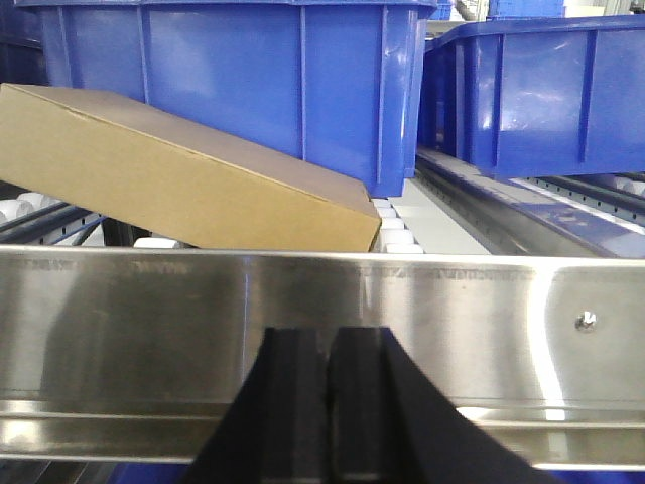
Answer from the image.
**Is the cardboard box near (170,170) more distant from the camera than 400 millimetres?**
no

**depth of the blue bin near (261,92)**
The blue bin near (261,92) appears at a camera distance of 416 millimetres.

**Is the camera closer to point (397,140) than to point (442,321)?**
no

